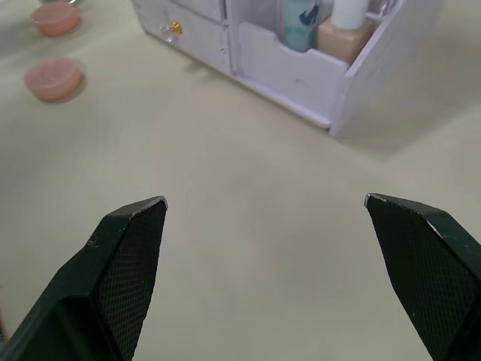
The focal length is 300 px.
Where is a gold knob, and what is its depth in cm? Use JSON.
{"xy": [176, 28], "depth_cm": 30.0}
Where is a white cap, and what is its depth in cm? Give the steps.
Pixel: (348, 16)
Edge pixels: (331, 15), (365, 15)
Span in pixels = 365 − 331 = 34 px
Actual span ≈ 2.3 cm
Depth = focal length × actual span ÷ span in pixels = 300 × 2.3 ÷ 34 = 20.3 cm
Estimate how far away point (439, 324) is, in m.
0.066
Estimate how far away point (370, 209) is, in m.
0.101
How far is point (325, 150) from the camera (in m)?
0.245
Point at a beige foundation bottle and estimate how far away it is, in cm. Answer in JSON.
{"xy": [344, 34], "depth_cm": 20.8}
